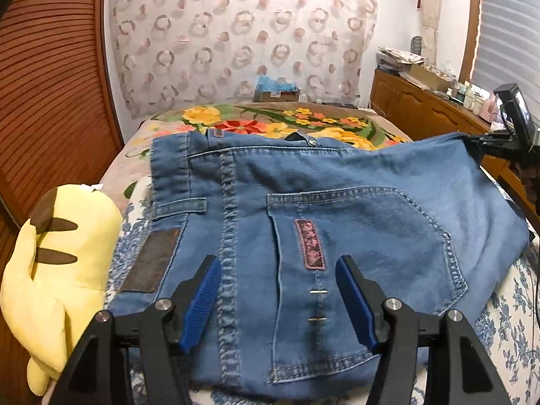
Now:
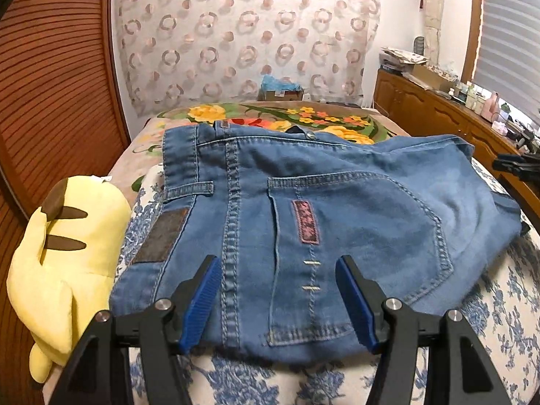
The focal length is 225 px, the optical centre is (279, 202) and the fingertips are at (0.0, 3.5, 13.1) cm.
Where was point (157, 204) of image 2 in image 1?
[146, 222]
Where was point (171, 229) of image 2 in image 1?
[161, 253]
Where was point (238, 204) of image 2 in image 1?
[234, 224]
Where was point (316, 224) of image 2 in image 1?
[321, 247]
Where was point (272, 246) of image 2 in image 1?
[274, 274]
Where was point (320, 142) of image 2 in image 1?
[323, 148]
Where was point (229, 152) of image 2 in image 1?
[224, 164]
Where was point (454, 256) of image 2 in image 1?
[466, 272]
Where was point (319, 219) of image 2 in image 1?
[324, 241]
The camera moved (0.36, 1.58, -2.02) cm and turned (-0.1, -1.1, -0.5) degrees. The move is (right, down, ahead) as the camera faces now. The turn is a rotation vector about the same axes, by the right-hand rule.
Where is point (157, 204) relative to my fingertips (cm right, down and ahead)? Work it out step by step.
Same point in image 1: (146, 222)
Lens distortion: too large to triangulate
Depth ≈ 22.8 cm
Right of the camera ≈ -13.8 cm
Down from the camera ≈ 0.3 cm
Offset = (right, down, depth) - fingertips = (-13.8, 0.3, 22.8) - (0.0, 3.5, 13.1) = (-13.8, -3.2, 9.7) cm
Between the fingers? no
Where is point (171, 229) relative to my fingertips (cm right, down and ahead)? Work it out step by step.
Same point in image 1: (161, 253)
Lens distortion: too large to triangulate
Depth ≈ 18.2 cm
Right of the camera ≈ -9.6 cm
Down from the camera ≈ 2.4 cm
Offset = (right, down, depth) - fingertips = (-9.6, 2.4, 18.2) - (0.0, 3.5, 13.1) = (-9.6, -1.1, 5.1) cm
Between the fingers? no
